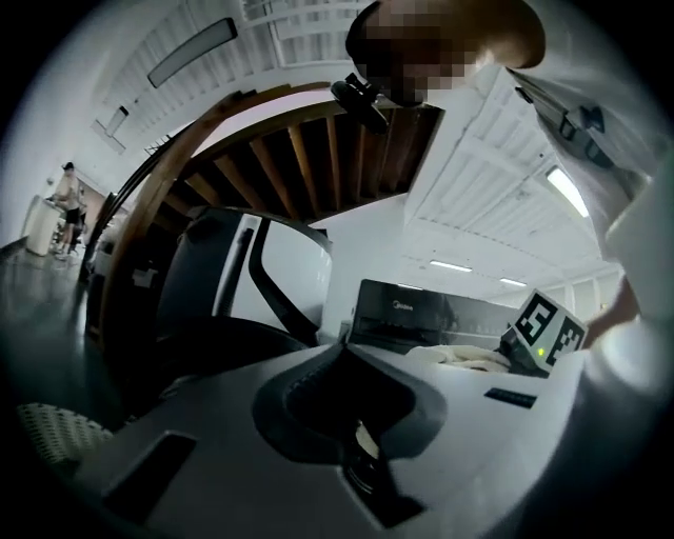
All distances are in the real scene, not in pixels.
Please compute the straight-line distance between the point at (342, 291) and the point at (205, 245). Roughly 1.342 metres
Locate a wooden staircase with one point. (315, 146)
Find the depth of the point at (424, 205). Roughly 2.136 metres
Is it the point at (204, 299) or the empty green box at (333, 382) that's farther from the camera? I'd need a view that shows the empty green box, and this one doesn't.
